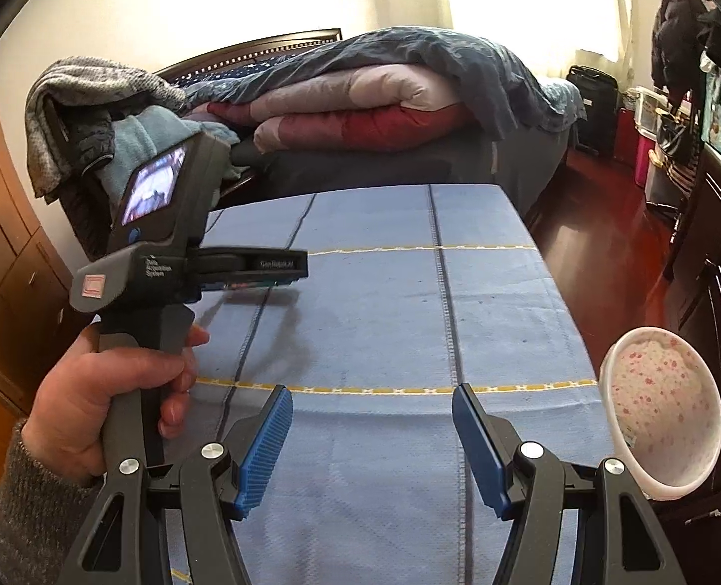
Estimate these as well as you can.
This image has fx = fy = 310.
Input: Tell me the distance from the viewpoint to the surface at [224, 120]. Tell me briefly.
Output: Looking through the camera, the surface at [224, 120] is about 84.1 centimeters away.
Input: Tell me the distance from the viewpoint to the surface at [365, 385]. Tell me briefly.
Output: Looking through the camera, the surface at [365, 385] is about 19.9 centimeters away.
Input: Tell me the distance from the viewpoint to the surface at [555, 371]. Tell me briefly.
Output: Looking through the camera, the surface at [555, 371] is about 17.7 centimeters away.
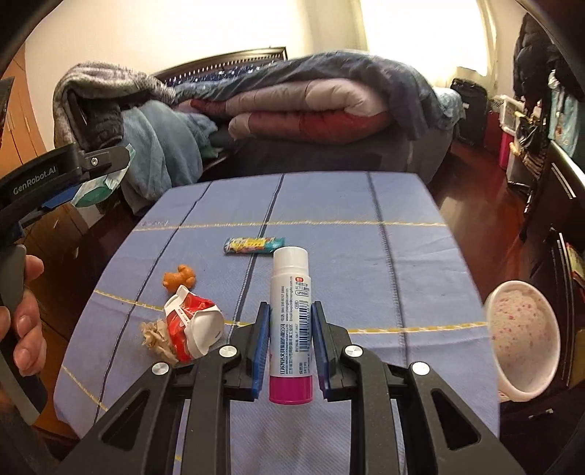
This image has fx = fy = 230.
Input: Tell me the distance from the viewpoint to the surface at [372, 384]. Tell me briefly.
Output: Looking through the camera, the surface at [372, 384] is about 5.5 centimeters away.
Input: Tell me the distance from the viewpoint to the surface at [150, 282]. Tell me briefly.
Output: Looking through the camera, the surface at [150, 282] is about 27.8 centimeters away.
Input: Tell me the distance from the viewpoint to the surface at [168, 128]. Tell me briefly.
Output: Looking through the camera, the surface at [168, 128] is about 55.8 centimeters away.
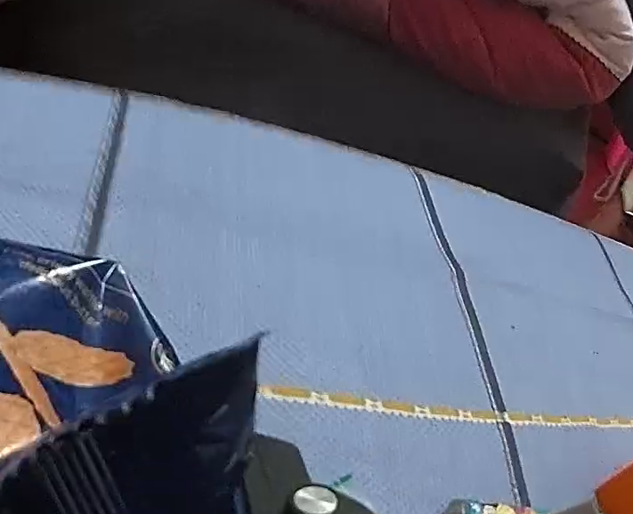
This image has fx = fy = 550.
Input: Tell me the distance from the viewpoint to the surface at [352, 435]. Tell me briefly.
Output: Looking through the camera, the surface at [352, 435] is about 17.5 centimeters away.
Input: Tell me the distance from the viewpoint to the surface at [255, 88]. Tell me briefly.
Output: Looking through the camera, the surface at [255, 88] is about 50.0 centimeters away.
Input: Tell me the distance from the viewpoint to the surface at [599, 11]. Tell me briefly.
Output: Looking through the camera, the surface at [599, 11] is about 35.0 centimeters away.
